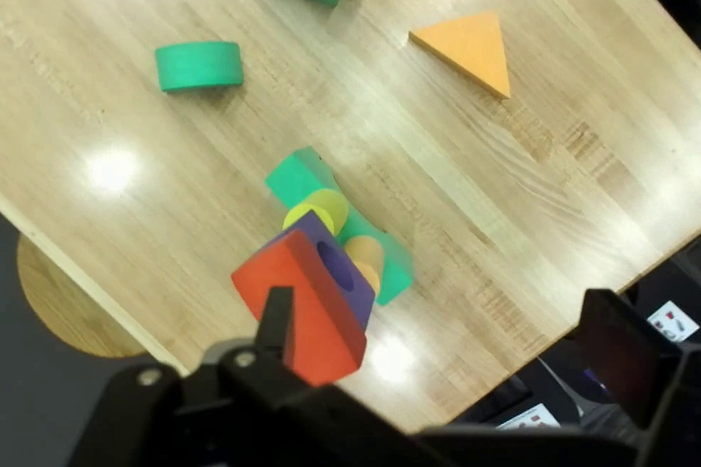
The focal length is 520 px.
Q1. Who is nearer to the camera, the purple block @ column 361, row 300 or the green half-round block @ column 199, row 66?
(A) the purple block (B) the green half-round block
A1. A

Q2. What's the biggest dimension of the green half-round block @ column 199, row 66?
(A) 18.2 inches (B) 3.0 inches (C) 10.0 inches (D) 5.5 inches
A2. B

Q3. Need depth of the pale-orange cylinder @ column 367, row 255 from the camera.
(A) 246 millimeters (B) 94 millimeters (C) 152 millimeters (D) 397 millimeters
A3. D

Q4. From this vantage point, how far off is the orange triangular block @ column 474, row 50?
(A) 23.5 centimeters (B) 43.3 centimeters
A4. B

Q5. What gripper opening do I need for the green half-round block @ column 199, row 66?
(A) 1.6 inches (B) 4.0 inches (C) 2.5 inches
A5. A

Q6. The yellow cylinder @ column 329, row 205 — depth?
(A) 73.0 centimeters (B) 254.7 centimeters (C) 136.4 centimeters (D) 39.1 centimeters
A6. D

